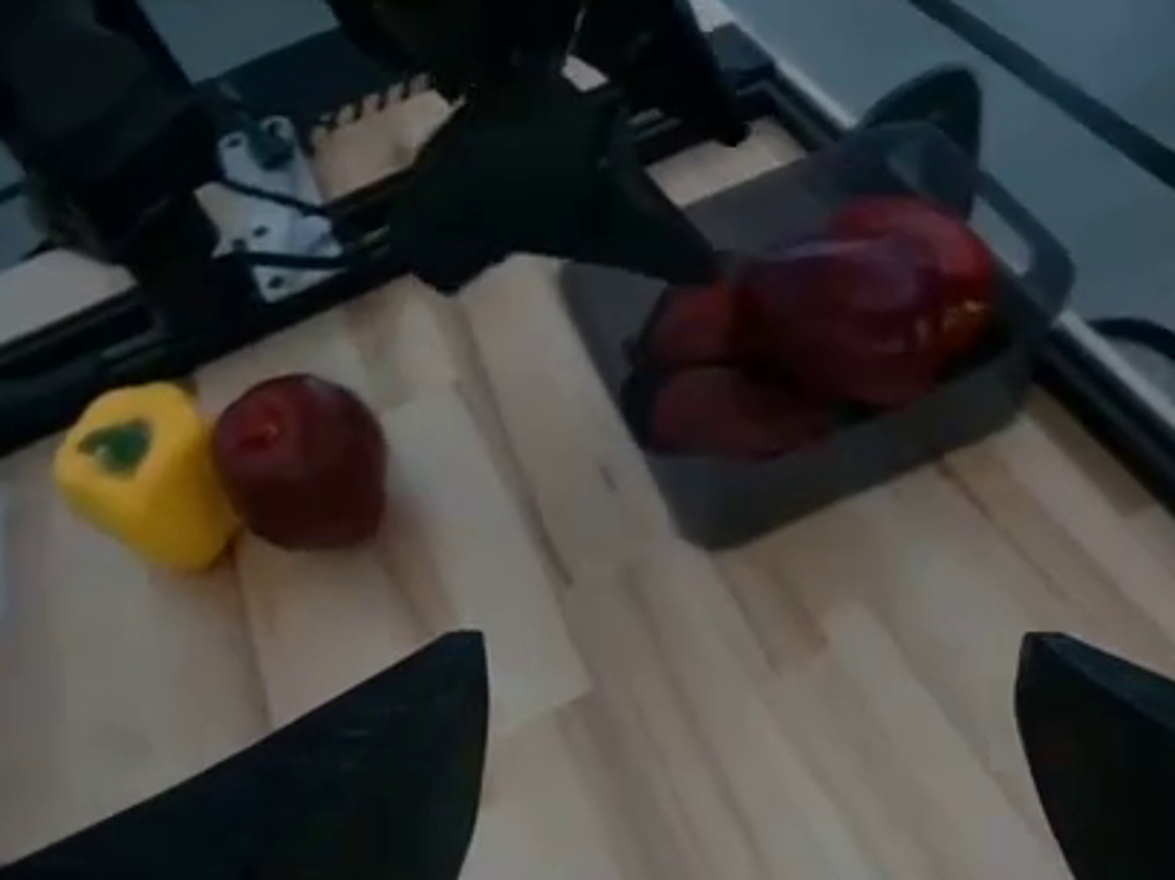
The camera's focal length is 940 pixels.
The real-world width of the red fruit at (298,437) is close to 6.9 centimetres.
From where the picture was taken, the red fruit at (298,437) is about 40.0 centimetres away.
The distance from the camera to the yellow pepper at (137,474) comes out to 41.6 centimetres.
